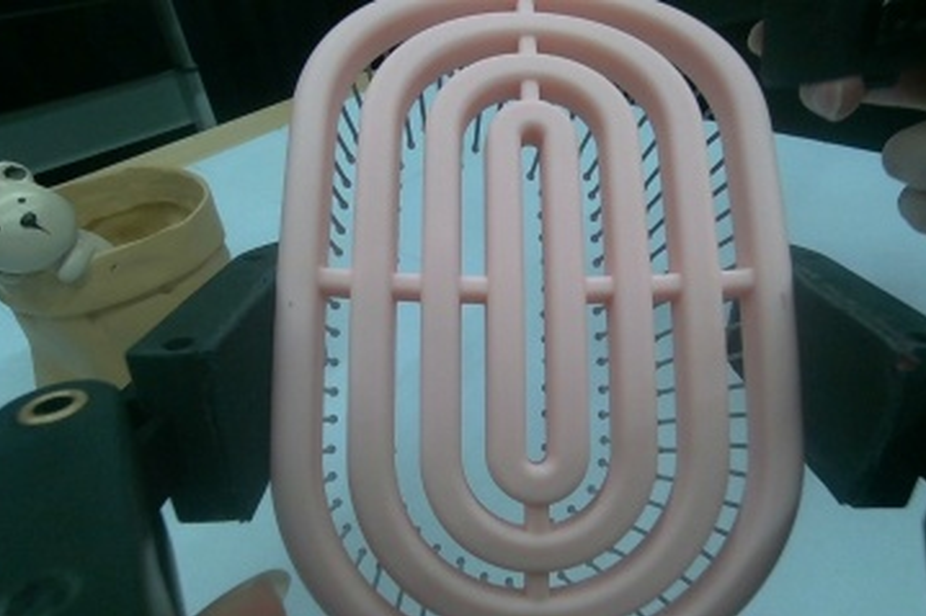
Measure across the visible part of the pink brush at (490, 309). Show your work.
Physical size ≈ 7.6 cm
Opposite edges: (279, 309), (790, 309)
Size in pixels = 790 − 279 = 511 px
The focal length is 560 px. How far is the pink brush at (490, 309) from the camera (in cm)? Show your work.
Depth = focal length × physical size ÷ size in pixels = 560 × 7.6 ÷ 511 = 8.3 cm
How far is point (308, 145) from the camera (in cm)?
8.3
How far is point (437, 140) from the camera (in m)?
0.081
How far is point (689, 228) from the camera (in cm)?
8.1
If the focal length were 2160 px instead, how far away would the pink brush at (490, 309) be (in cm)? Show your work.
Depth = focal length × physical size ÷ size in pixels = 2160 × 7.6 ÷ 511 = 32.1 cm
